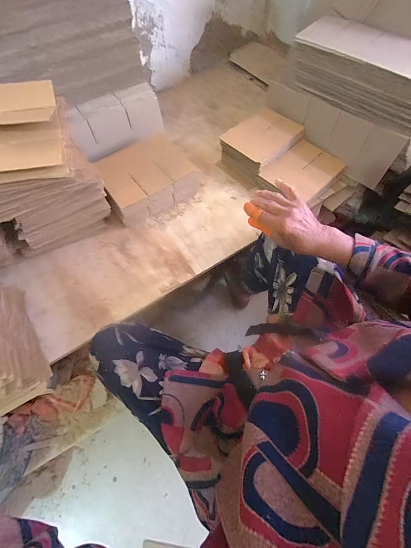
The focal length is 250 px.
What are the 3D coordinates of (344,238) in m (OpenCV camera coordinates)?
(0.226, -0.058, 0.414)

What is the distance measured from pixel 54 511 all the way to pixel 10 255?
694 mm

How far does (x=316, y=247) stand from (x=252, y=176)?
41.3 centimetres

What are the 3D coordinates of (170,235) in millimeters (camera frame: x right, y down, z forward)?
(-94, -101, 679)

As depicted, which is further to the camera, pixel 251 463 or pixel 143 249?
pixel 143 249

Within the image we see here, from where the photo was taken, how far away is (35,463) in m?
0.546

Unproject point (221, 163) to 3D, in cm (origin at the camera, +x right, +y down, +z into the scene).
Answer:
(4.9, -33.3, 77.1)

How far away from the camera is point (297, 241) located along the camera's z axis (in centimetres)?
41.0

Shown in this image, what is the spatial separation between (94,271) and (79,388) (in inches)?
10.94

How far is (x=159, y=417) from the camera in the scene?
1.450 feet

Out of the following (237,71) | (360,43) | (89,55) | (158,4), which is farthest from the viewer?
(237,71)

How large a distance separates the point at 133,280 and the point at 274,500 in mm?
526

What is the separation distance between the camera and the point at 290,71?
72.8 centimetres

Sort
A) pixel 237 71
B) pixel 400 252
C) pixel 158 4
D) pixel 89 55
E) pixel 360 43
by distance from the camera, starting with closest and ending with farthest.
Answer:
pixel 400 252 < pixel 360 43 < pixel 89 55 < pixel 158 4 < pixel 237 71

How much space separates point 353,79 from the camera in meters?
0.621

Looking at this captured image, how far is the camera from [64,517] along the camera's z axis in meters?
0.681

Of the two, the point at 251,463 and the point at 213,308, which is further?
the point at 213,308

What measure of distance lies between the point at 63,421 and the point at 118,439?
26.2 cm

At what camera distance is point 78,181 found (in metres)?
0.517

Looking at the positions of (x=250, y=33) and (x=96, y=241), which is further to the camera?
(x=250, y=33)

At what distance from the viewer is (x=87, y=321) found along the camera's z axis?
0.572 metres

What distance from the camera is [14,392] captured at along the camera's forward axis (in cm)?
44.8

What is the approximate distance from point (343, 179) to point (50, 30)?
2.696ft
